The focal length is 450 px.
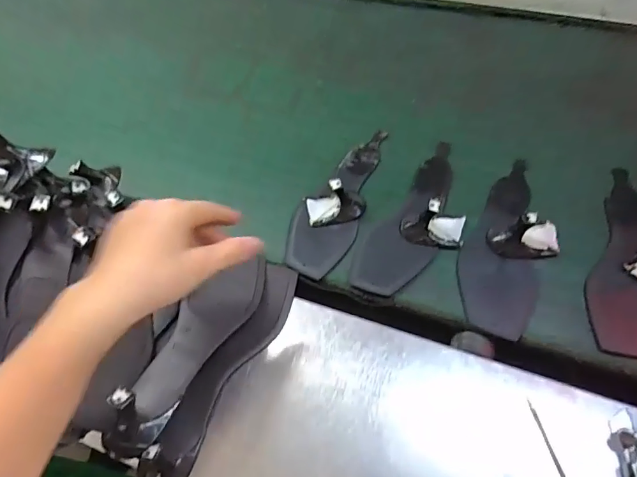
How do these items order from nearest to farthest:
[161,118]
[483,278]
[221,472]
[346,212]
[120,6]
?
[221,472] < [483,278] < [346,212] < [161,118] < [120,6]

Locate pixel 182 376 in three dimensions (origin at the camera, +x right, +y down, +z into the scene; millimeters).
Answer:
(-120, 122, 394)

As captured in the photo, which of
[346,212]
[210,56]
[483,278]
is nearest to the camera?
[483,278]

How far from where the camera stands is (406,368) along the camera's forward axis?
420 millimetres

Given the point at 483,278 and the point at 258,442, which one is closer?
the point at 258,442

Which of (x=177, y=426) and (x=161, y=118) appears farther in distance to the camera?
(x=161, y=118)

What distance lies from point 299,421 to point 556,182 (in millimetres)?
419

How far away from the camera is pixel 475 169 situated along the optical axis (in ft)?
1.880

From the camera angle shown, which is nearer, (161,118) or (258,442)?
(258,442)

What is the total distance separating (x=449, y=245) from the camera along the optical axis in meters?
0.504

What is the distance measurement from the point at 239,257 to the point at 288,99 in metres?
0.408

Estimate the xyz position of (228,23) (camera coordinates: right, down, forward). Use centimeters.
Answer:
(-15.5, -37.0, 76.9)

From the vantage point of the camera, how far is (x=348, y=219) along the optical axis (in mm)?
537

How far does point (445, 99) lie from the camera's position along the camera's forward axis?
0.668 meters

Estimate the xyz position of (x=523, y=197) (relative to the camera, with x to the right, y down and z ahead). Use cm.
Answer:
(25.0, -5.0, 54.4)

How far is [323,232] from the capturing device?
534 mm

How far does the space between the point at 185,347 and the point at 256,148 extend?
0.323 meters

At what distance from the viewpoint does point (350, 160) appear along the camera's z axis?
0.593 meters

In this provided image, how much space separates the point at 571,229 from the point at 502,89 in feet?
0.832

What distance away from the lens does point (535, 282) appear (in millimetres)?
477

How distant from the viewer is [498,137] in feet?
1.987

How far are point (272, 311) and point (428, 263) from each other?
0.597 feet

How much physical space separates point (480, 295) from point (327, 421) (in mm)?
206
